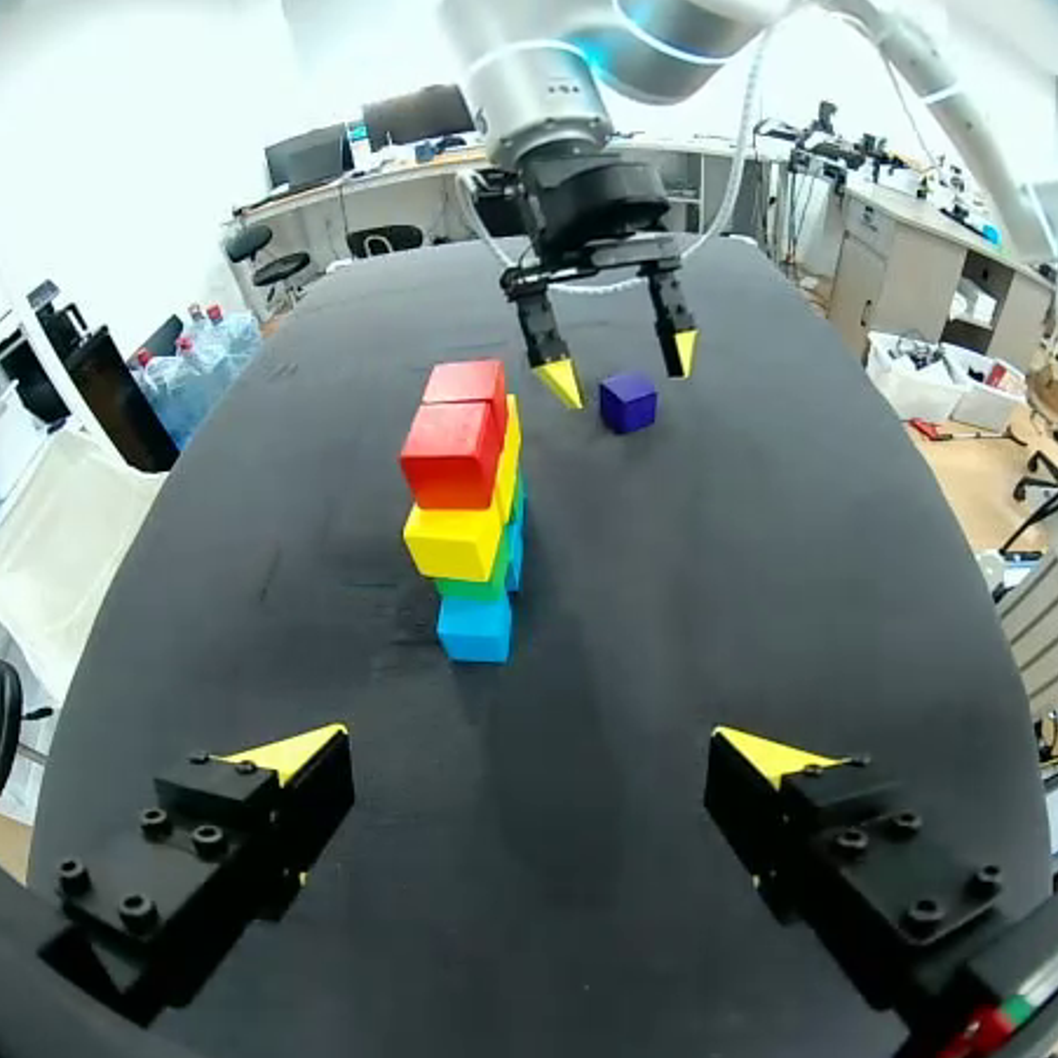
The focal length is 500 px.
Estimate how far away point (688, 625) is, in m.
0.25
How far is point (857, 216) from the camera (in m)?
1.27
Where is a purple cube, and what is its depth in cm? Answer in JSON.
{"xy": [627, 397], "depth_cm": 32.4}
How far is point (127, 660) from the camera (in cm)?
26.7
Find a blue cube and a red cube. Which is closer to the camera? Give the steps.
Blue cube: pixel (470, 625), depth ~ 23.0 cm
Red cube: pixel (449, 456), depth ~ 17.4 cm
Comparison: 17.4 < 23.0
Answer: red cube
